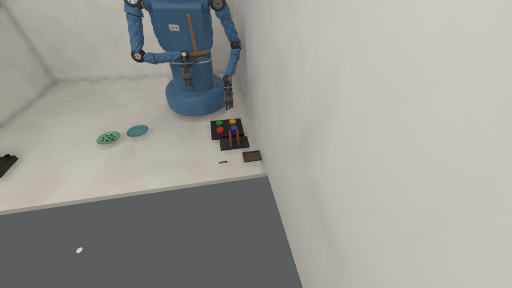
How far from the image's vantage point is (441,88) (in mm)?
241

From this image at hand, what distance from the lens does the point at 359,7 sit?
0.355 metres

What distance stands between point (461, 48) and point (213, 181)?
1213 millimetres

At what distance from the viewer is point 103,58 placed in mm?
2094

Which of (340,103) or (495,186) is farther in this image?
(340,103)

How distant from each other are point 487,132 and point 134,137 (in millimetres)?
1789

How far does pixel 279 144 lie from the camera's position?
94.9 cm

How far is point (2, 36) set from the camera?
165.5cm

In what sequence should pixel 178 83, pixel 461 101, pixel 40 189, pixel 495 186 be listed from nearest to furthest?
1. pixel 495 186
2. pixel 461 101
3. pixel 40 189
4. pixel 178 83

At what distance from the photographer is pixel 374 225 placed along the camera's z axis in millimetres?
381

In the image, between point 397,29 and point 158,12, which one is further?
point 158,12

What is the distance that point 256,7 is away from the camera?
108.4 centimetres

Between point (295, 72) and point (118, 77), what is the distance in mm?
2401

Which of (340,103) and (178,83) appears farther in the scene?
(178,83)

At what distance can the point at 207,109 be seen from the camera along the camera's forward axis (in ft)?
5.638

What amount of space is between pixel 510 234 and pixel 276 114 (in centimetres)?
79.7

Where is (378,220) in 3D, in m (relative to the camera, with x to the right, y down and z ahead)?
(0.232, 0.145, 0.369)

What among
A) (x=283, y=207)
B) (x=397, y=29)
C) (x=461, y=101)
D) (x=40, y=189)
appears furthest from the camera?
(x=40, y=189)

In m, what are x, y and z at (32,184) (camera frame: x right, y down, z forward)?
(-1.365, 0.247, 1.188)

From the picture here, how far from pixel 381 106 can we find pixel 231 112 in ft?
5.192

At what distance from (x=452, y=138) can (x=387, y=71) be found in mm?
137

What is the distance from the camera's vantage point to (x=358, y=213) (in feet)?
1.391

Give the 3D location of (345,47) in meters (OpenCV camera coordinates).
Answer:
(0.186, -0.201, 0.404)
